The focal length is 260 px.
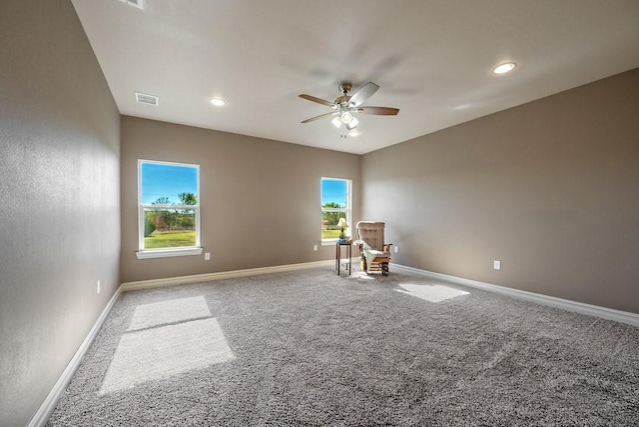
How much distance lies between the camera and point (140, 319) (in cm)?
284

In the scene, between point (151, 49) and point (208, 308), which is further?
point (208, 308)

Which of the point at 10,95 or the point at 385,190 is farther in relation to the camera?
the point at 385,190

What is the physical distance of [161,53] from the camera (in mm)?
2453

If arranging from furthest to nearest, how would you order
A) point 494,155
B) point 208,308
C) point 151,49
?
point 494,155 > point 208,308 > point 151,49

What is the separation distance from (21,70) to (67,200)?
873mm

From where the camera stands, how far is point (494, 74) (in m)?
2.80

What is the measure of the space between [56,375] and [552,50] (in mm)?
4607

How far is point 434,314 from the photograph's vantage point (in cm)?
299

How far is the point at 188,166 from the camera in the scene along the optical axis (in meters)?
4.45

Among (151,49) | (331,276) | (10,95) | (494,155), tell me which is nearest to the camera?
(10,95)

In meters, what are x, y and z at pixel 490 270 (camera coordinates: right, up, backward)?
(2.59, -0.86, -3.94)

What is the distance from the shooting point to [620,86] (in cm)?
280

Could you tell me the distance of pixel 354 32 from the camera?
7.09 feet

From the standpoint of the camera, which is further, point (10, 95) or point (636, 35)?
point (636, 35)

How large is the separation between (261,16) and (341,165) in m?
4.26

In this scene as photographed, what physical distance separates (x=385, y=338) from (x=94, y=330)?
8.86 feet

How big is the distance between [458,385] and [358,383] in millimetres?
670

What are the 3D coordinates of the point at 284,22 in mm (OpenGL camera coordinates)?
(-281, 1510, -2061)

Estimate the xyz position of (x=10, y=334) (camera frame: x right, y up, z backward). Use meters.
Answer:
(-1.37, -0.54, -1.16)

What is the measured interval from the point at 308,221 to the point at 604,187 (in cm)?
440

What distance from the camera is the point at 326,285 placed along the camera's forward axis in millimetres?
4199

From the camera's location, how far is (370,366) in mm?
1962
